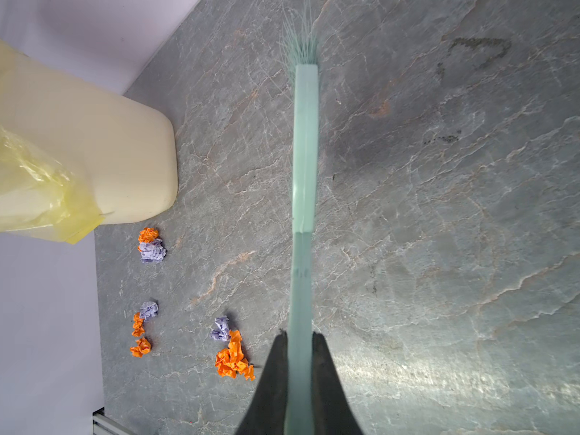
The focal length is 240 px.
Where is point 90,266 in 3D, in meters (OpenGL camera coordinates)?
(-0.570, -0.131, -0.722)

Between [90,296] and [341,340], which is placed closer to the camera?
[341,340]

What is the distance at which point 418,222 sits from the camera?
8.40 inches

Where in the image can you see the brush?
(304, 151)

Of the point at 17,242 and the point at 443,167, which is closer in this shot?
the point at 443,167

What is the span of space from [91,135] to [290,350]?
1.302ft

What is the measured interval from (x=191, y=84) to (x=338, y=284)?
1.290ft

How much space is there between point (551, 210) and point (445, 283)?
8.5 cm

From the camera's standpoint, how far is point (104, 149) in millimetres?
345

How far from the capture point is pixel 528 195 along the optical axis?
170 mm

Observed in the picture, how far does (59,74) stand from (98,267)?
0.503m

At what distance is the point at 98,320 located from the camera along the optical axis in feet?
2.342

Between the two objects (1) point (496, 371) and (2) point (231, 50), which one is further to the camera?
(2) point (231, 50)

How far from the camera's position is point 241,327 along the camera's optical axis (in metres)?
0.347

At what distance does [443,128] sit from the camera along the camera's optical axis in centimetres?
20.2

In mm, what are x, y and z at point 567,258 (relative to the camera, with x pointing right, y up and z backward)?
(187, -26, -159)

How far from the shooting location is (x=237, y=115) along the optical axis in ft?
1.153

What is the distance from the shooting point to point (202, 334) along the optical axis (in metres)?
0.400
